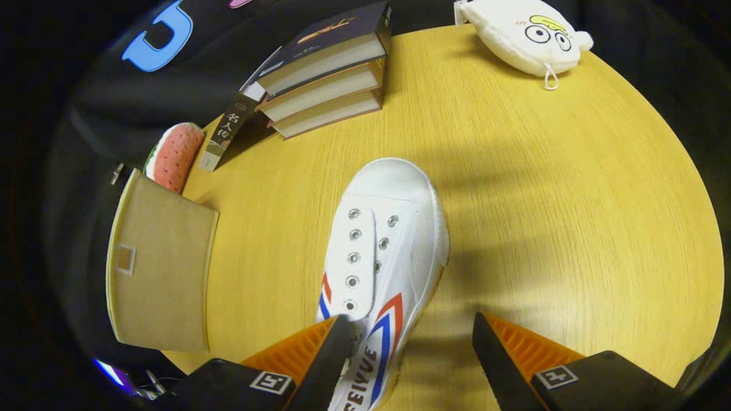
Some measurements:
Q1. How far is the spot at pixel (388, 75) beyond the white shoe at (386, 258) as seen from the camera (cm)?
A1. 18.1 centimetres

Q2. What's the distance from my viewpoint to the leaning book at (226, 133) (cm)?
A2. 35.7 centimetres

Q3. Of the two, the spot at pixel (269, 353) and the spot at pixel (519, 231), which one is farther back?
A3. the spot at pixel (519, 231)

